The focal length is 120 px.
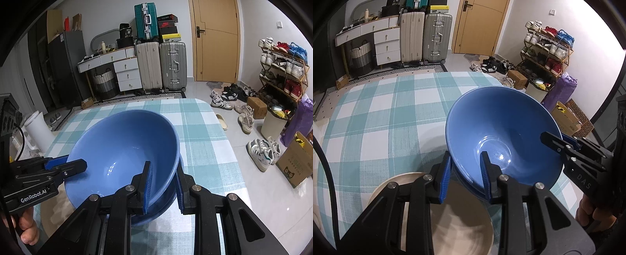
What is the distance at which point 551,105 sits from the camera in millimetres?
1353

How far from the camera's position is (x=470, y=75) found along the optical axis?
22.76 inches

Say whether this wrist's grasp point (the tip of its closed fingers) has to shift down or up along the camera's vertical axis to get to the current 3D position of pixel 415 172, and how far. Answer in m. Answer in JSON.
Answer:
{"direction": "down", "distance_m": 0.059}

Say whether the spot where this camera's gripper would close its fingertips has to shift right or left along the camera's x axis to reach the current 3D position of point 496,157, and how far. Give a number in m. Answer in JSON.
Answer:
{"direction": "right", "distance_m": 0.053}

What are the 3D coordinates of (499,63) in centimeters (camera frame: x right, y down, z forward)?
(61.3, -111.8, 202.3)

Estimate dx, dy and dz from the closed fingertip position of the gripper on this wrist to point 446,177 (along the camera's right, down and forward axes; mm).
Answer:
(-15, 7, -47)

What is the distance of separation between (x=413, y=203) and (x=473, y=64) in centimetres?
215.9

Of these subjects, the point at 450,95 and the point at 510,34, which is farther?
the point at 510,34

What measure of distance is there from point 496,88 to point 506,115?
0.180 ft

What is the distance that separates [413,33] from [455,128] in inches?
74.94

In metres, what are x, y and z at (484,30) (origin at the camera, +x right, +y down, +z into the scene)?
(0.431, -2.165, 2.200)

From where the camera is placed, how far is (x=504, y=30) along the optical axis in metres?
2.339

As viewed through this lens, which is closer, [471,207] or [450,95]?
[471,207]

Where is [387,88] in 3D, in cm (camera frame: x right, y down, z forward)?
(-32.9, -13.9, 39.9)

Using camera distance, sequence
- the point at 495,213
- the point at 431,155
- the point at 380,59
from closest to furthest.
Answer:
1. the point at 495,213
2. the point at 431,155
3. the point at 380,59

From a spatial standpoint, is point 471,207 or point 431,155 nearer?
point 471,207

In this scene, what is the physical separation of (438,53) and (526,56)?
4.868 ft

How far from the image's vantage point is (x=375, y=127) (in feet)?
0.918

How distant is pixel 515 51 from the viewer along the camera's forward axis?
2237mm

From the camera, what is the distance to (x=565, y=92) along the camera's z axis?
46.53 inches

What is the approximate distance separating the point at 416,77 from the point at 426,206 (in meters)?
0.538

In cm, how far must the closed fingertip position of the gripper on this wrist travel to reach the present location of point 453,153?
2.0

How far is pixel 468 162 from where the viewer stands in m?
0.159

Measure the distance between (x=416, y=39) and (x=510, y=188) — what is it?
201.2 cm

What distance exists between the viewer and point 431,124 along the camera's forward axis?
334mm

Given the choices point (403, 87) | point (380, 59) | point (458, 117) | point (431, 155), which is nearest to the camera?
point (458, 117)

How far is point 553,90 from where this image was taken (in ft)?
4.298
